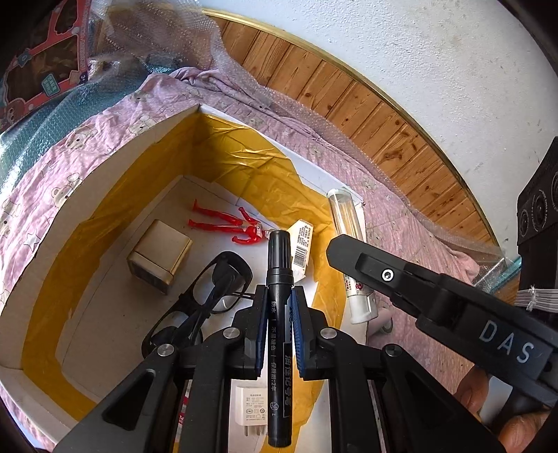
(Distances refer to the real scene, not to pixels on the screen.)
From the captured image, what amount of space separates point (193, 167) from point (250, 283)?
0.17m

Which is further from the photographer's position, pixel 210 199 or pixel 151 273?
pixel 210 199

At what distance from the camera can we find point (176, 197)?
10.21 inches

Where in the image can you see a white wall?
[419,52]

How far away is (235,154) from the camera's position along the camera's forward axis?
0.777 ft

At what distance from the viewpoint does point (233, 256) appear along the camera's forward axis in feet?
0.75

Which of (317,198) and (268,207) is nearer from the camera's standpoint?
(317,198)

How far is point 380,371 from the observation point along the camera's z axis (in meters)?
0.06

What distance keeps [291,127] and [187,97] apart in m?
0.28

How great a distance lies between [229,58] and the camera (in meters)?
0.38

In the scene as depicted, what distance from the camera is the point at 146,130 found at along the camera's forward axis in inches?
5.51

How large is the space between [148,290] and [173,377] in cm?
16.6

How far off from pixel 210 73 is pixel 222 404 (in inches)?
25.32

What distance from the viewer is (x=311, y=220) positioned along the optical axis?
284 millimetres

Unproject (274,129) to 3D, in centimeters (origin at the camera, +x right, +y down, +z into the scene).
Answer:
(-1.0, -26.3, 48.4)

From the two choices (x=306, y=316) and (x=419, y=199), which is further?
(x=419, y=199)

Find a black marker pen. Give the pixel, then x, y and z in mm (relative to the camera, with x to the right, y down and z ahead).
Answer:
(278, 314), at (0, 41, 109)

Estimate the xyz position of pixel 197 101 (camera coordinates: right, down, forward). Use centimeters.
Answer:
(-19.1, -31.6, 40.5)

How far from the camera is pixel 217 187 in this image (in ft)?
0.92
